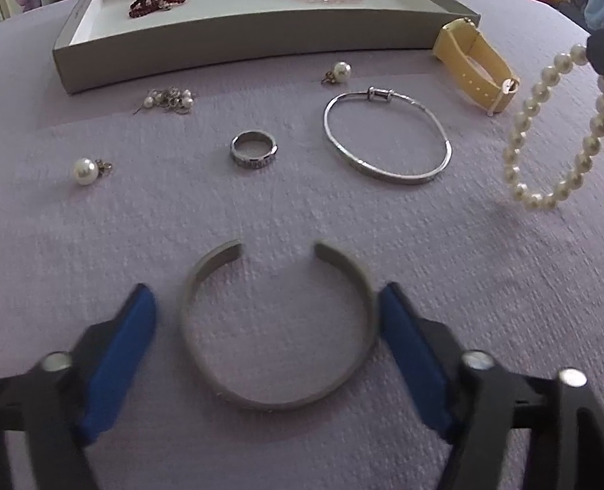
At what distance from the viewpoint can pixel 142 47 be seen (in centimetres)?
17.6

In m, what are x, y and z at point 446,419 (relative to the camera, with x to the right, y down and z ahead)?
(0.032, 0.039, 0.068)

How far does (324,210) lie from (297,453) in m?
0.095

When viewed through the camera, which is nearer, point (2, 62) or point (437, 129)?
point (437, 129)

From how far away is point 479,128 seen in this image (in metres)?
0.194

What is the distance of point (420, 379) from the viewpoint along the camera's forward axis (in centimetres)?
8.5

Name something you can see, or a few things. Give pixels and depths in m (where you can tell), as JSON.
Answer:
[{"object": "grey cuff bangle", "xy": [276, 333]}, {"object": "dark red bracelet", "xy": [157, 3]}, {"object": "yellow watch", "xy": [476, 66]}, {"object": "ring", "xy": [254, 149]}, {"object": "grey tray", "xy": [235, 42], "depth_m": 0.196}, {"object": "silver bangle", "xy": [388, 136]}]

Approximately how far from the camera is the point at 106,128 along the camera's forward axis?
168 mm

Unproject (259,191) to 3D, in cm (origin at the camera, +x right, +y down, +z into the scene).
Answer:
(-1.8, -2.3, 15.2)

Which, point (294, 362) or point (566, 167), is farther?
point (566, 167)

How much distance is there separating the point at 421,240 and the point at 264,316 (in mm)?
72

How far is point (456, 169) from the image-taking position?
172 mm

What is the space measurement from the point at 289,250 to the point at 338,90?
0.115 m

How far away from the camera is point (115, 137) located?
0.164 metres

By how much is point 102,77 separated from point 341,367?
0.209 metres

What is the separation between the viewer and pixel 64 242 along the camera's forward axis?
0.421 feet

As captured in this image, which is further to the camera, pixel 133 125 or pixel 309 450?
pixel 133 125

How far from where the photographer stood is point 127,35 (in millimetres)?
166
